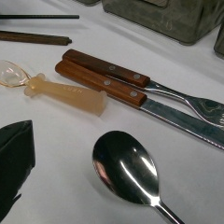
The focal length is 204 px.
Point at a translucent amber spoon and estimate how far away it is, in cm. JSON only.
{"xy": [52, 86], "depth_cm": 18.3}
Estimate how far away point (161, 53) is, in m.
0.21
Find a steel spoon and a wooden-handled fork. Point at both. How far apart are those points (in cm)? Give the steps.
Steel spoon: at (124, 168), depth ≈ 12.4 cm
Wooden-handled fork: at (174, 95), depth ≈ 17.0 cm
Difference across the image ≈ 6.6 cm
Depth difference = 17.0 - 12.4 = 4.6 cm
Distance = √(difference across the image² + depth difference²) = √(6.6² + 4.6²) = 8.0 cm
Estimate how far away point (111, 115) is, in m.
0.17
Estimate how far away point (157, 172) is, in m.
0.13
